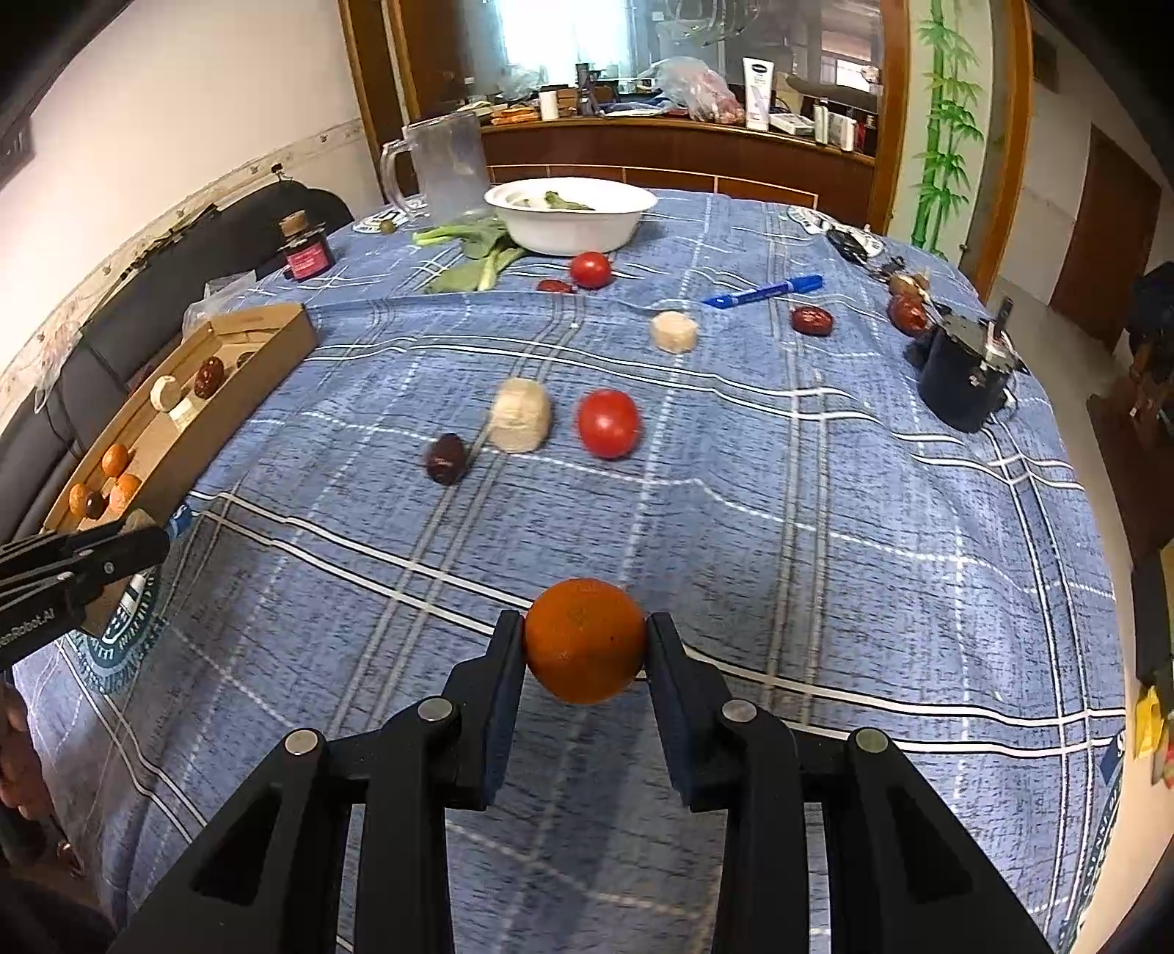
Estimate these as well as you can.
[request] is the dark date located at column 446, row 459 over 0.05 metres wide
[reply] No
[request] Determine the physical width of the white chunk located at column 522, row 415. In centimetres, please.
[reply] Roughly 3.0 centimetres
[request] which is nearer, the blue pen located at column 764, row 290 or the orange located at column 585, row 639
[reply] The orange
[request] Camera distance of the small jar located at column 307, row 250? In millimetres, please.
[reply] Roughly 406 millimetres
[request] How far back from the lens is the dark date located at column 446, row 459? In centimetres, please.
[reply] Roughly 20.0 centimetres
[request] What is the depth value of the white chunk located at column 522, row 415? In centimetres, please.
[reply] Roughly 20.2 centimetres
